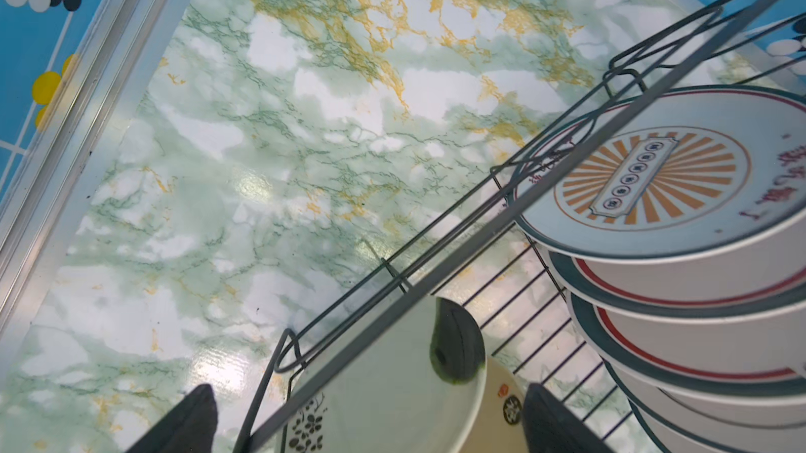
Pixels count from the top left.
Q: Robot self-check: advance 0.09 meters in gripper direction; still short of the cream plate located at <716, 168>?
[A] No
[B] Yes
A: [B]
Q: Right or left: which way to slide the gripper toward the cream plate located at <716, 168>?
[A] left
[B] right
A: [B]
